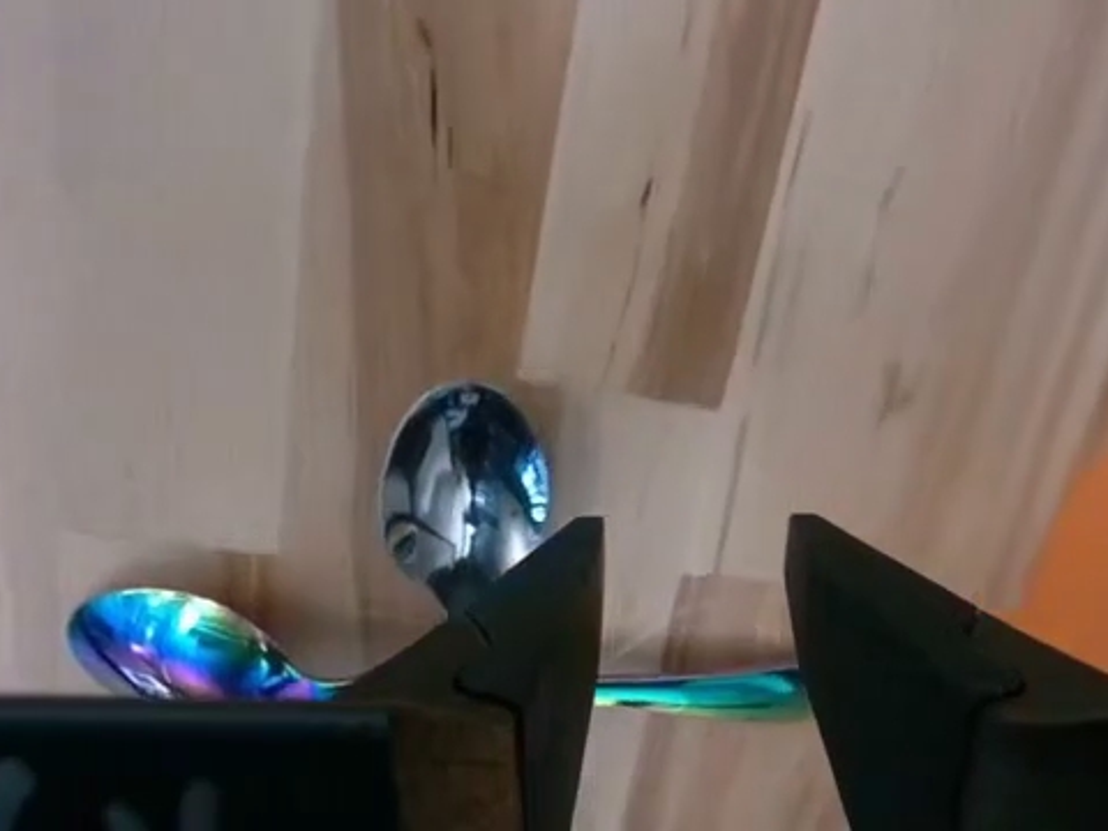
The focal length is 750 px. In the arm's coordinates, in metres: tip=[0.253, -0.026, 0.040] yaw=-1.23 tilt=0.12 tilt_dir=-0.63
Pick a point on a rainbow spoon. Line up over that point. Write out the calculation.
Rainbow spoon: pixel (185, 642)
Spot straight below the gripper: (665, 454)
Offset right in the image ≈ -0.096 m
Offset up in the image ≈ -0.033 m
Image right, in the arm's axes = (cos(yaw), sin(yaw)) = (cos(-1.23), sin(-1.23)) = (0.334, -0.942)
Image up, in the arm's axes = (-sin(yaw), cos(yaw)) = (0.942, 0.334)
Move = offset right × image right + offset up × image up = -0.096 × (0.334, -0.942) + (-0.033) × (0.942, 0.334) = (-0.063, 0.079) m
New position = tip + move = (0.253, -0.026) + (-0.063, 0.079) = (0.190, 0.053) m
Distance to move = √((-0.063)² + 0.079²) = 0.101 m
Lined up before moving (within 0.02 m)? 0.101 ≥ 0.02, so no
